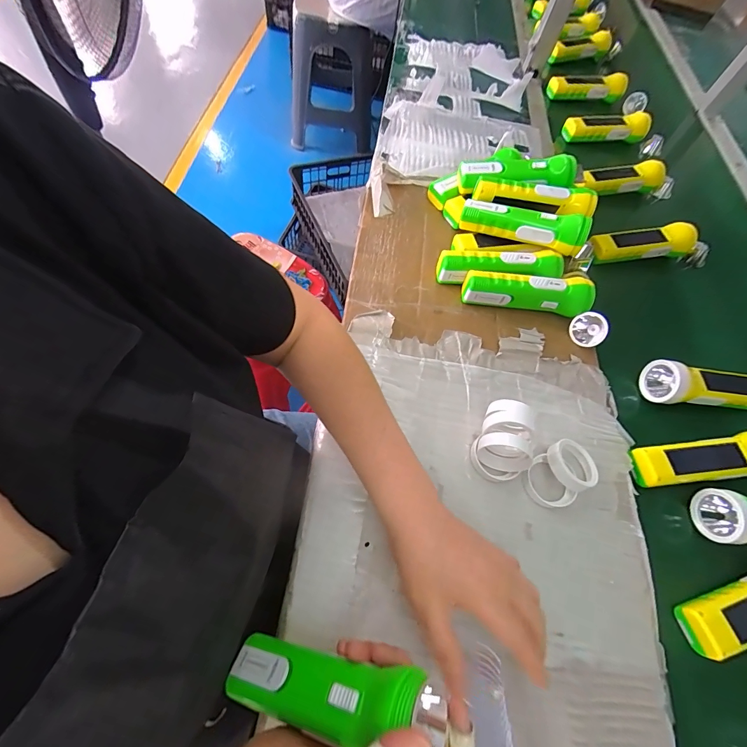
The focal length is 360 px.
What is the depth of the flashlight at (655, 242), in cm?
54.3
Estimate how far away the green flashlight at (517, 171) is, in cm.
52.2
